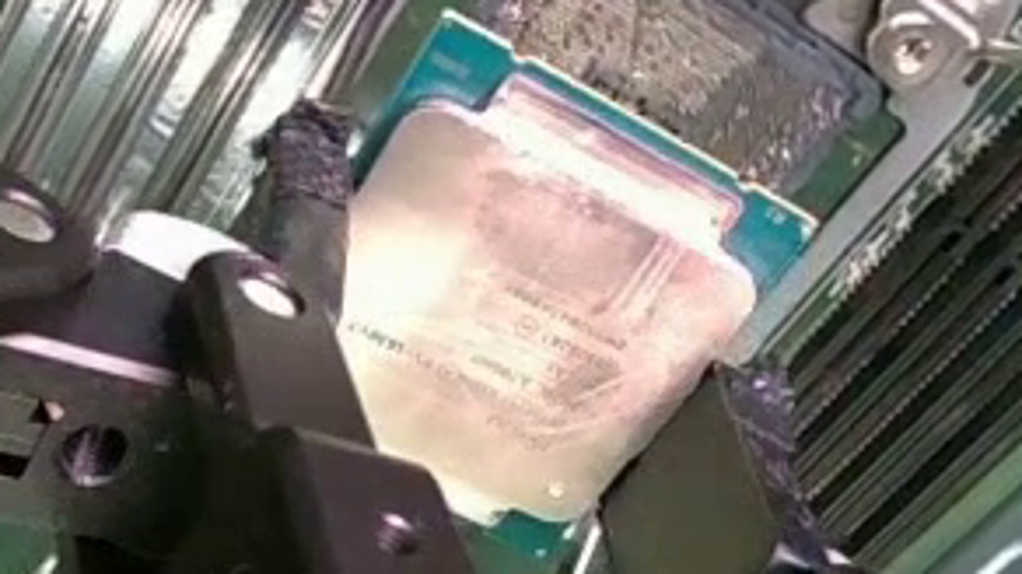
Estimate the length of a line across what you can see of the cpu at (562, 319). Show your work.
Real size ≈ 4.1 cm
Edges: (352, 199), (683, 389)
Apparent size = √((683 − 352)² + (389 − 199)²) = 382 px
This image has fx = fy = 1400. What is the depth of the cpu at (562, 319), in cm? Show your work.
Depth = focal length × real size / apparent size = 1400 × 4.1 / 382 = 15.0 cm
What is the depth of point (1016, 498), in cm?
21.8
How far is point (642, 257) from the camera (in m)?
0.14
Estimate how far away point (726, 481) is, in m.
0.14
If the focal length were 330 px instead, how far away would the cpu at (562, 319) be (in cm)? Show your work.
Depth = focal length × real size / apparent size = 330 × 4.1 / 382 = 3.5 cm
